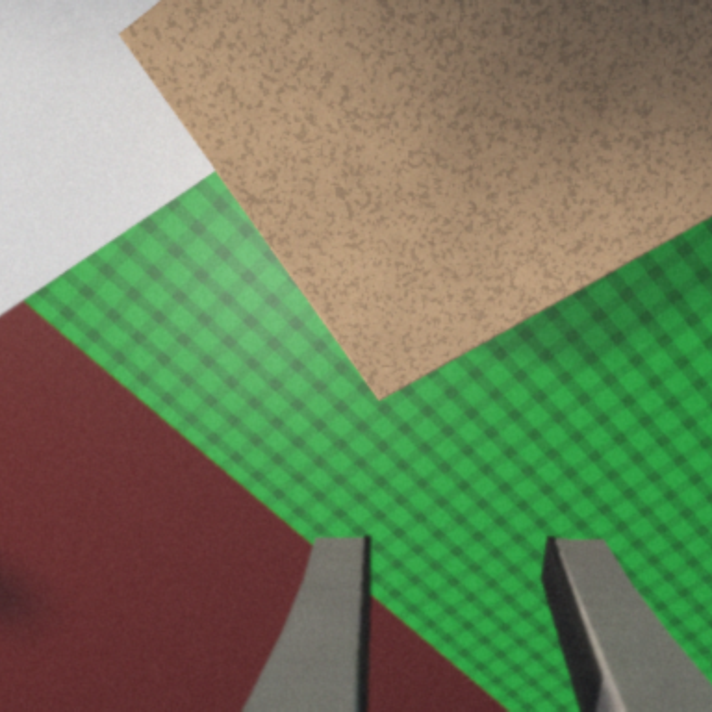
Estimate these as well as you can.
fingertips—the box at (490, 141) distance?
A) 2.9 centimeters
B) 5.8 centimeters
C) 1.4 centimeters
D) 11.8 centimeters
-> D)
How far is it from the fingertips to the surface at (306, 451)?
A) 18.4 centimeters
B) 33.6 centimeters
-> A)
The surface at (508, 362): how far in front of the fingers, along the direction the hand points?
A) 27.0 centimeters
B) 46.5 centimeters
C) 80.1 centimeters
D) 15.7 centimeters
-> D)
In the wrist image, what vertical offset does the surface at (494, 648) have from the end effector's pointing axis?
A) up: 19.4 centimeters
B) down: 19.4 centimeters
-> B)
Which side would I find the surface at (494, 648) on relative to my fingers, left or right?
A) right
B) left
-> A)
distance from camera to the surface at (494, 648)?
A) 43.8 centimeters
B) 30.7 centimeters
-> B)
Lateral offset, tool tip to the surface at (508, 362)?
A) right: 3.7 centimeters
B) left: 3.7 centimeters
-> A)
